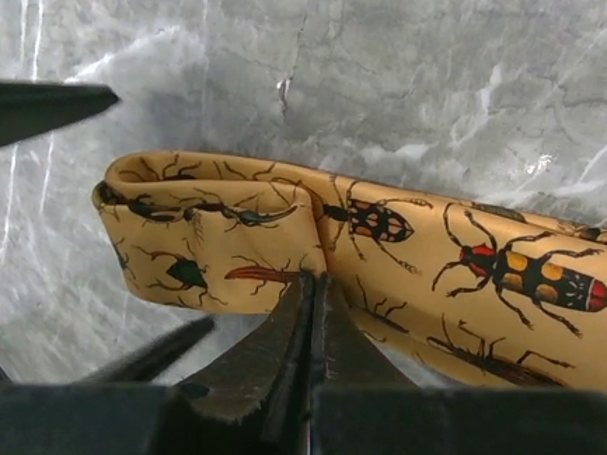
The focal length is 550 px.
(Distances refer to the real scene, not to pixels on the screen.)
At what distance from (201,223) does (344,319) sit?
0.060 m

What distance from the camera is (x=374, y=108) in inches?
5.14

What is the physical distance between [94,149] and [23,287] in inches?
5.98

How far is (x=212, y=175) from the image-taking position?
0.168 meters

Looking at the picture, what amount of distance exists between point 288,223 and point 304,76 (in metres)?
0.038

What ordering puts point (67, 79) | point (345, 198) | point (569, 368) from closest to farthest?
point (569, 368), point (345, 198), point (67, 79)

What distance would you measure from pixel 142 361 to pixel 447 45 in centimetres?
11.5

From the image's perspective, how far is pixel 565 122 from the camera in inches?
4.02

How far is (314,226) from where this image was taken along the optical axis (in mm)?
142

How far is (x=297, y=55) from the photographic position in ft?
0.464

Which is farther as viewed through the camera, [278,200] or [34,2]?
[34,2]

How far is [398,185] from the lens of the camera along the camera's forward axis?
0.435 ft

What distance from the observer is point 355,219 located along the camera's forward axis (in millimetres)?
135

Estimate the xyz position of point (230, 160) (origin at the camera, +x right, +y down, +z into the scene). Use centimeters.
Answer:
(-2.1, -2.0, 16.1)

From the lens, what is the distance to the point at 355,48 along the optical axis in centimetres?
12.9

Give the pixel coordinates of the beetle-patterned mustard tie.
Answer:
[508, 287]

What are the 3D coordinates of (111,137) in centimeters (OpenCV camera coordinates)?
(-7.4, -3.5, 21.6)

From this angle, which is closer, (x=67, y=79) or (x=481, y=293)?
(x=481, y=293)
